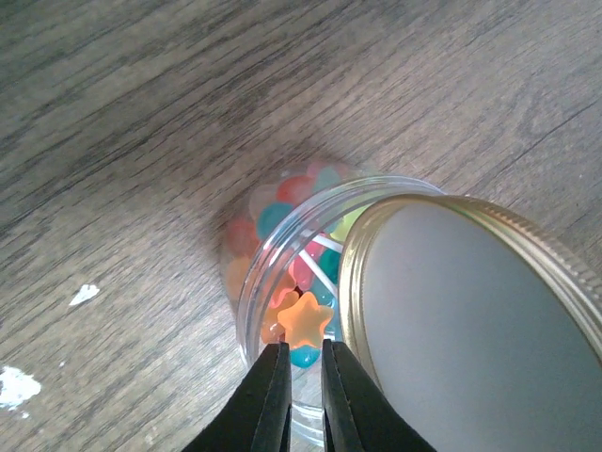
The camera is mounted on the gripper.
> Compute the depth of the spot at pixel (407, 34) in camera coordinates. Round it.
Approx. 15 cm
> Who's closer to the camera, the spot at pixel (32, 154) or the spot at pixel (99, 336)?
The spot at pixel (32, 154)
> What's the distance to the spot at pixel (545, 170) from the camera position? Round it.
Approx. 20 cm
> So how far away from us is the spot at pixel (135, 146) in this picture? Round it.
Approx. 13 cm
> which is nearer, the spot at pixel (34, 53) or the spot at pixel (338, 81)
The spot at pixel (34, 53)
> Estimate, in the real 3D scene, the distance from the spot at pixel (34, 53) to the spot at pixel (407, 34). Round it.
Approx. 13 cm
